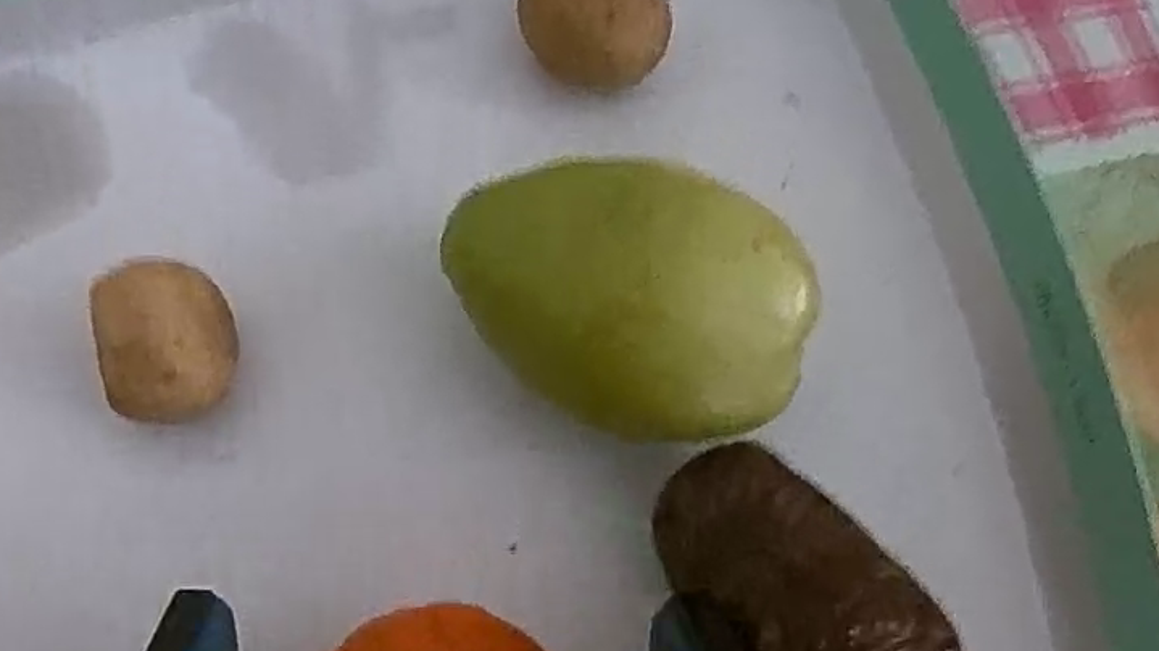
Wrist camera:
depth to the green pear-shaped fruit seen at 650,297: 12.0 cm
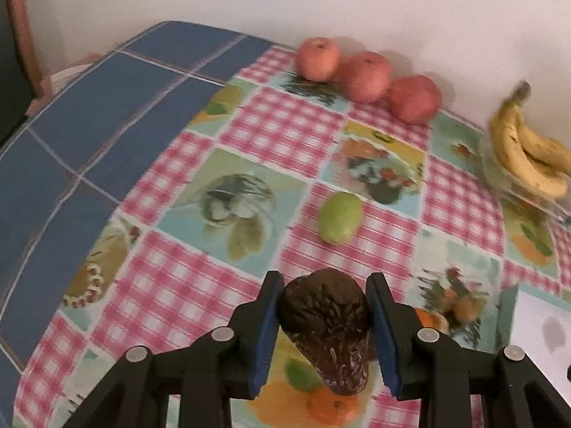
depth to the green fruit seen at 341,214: 25.3 cm
